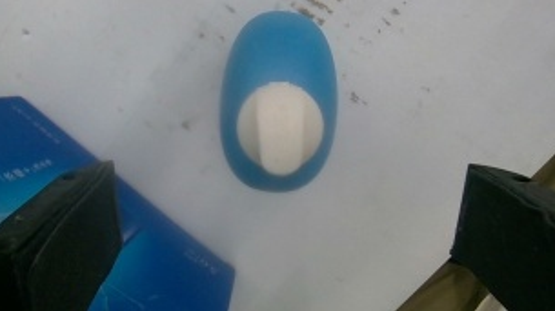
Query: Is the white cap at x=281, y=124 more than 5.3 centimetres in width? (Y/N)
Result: N
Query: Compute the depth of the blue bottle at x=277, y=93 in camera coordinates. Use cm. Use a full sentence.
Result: The blue bottle at x=277, y=93 lies at roughly 14.7 centimetres from the camera.
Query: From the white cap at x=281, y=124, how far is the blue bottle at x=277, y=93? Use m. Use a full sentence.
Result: Going straight from the white cap at x=281, y=124 to the blue bottle at x=277, y=93 covers 0.013 metres.
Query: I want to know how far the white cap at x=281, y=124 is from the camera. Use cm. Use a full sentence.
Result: From where the picture was taken, the white cap at x=281, y=124 is about 14.3 centimetres away.
